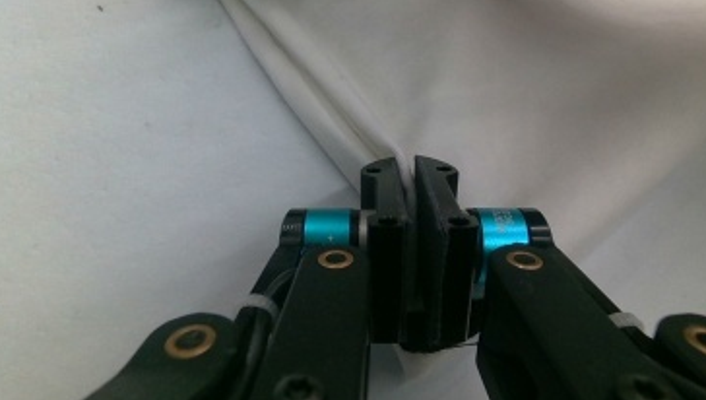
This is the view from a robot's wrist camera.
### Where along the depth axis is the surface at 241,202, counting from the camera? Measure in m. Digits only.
0.11

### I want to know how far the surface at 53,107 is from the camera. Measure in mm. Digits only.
114

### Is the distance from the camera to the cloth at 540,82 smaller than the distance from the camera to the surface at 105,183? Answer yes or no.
No.

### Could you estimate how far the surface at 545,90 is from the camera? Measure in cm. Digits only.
14

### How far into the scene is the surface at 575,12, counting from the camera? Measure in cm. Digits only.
16

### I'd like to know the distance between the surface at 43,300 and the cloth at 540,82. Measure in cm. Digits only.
15

